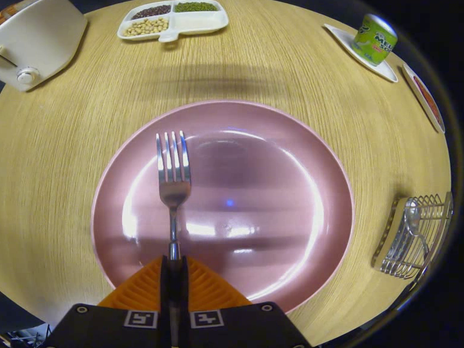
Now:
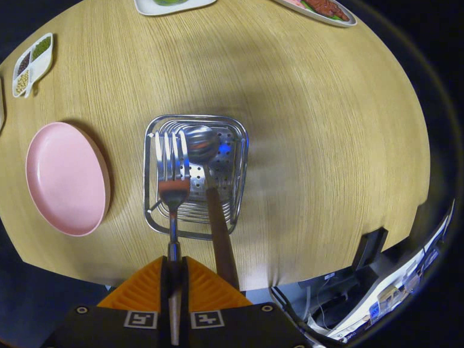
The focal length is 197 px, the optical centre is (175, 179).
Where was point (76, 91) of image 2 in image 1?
[278, 81]
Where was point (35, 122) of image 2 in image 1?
[155, 87]
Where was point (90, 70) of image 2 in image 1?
[302, 70]
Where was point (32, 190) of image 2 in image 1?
[97, 223]
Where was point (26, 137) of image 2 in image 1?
[112, 106]
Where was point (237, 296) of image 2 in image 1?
on the gripper
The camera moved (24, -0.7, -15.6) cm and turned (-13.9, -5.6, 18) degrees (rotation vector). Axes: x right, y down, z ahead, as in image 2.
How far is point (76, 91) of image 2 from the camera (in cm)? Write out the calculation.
Match in image 1: (278, 81)
Lens distortion: too large to triangulate
Depth ≈ 27.0 cm
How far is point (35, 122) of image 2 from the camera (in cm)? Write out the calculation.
Match in image 1: (155, 87)
Lens distortion: too large to triangulate
Depth ≈ 31.2 cm
